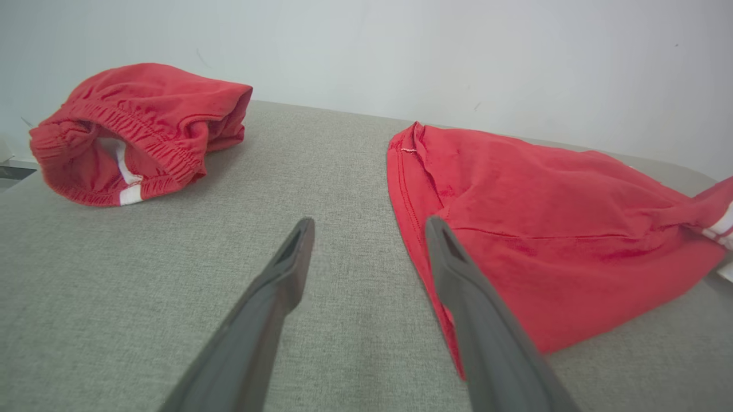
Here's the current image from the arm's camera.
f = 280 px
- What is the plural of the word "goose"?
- Geese
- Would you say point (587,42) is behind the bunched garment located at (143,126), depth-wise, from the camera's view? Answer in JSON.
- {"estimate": true}
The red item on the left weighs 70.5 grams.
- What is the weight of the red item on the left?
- 70.5 grams
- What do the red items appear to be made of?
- They appear to be made of soft fabric.
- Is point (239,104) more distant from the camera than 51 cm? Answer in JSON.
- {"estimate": false}
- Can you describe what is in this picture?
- Two red cloth items lie on a grey surface in front of a pale wall, with two dark gripper fingers reaching in from the bottom.
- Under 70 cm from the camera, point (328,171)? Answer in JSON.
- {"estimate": true}
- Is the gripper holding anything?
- No, nothing is held between its fingers
